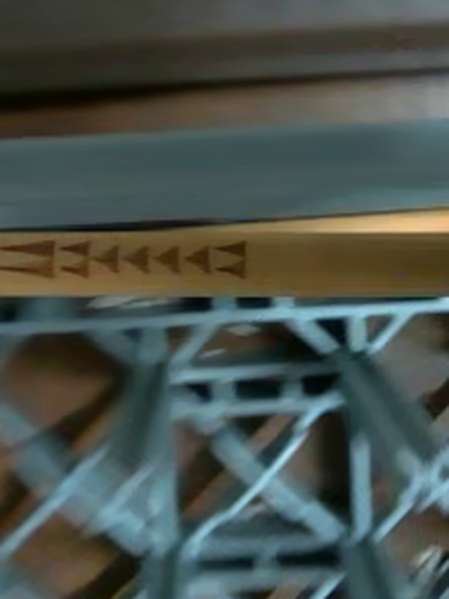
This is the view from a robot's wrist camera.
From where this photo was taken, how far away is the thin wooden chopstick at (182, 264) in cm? 9.3 cm.
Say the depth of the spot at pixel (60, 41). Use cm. 20.1 cm.
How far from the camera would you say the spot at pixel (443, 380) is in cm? 21.0 cm.
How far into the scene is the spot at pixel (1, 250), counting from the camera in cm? 9.6 cm.
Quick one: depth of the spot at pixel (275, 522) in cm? 20.9 cm.
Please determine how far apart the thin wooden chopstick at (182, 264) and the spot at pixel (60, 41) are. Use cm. 13.3 cm.
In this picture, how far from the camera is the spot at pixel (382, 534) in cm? 21.2 cm.
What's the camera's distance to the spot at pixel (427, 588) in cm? 21.7 cm.
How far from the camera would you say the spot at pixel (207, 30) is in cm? 20.0 cm.
